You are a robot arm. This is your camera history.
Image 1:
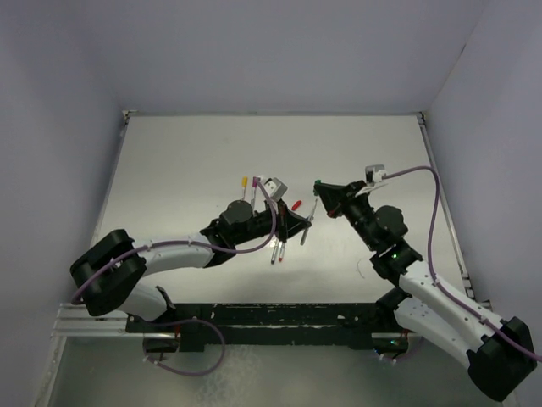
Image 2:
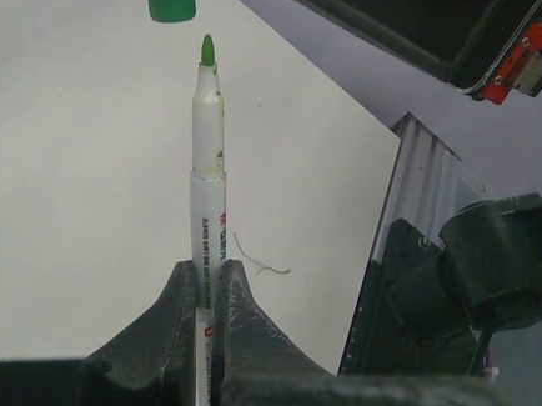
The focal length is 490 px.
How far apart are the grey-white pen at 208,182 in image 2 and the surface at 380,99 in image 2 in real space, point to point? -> roughly 56.0 centimetres
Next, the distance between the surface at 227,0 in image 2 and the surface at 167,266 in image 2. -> roughly 35.3 centimetres
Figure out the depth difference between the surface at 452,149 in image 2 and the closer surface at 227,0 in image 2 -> roughly 11.3 centimetres
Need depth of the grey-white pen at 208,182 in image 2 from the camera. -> roughly 13.0 centimetres
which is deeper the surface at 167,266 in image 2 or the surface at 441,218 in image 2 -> the surface at 441,218 in image 2
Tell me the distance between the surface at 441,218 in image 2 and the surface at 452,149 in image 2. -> roughly 14.1 centimetres
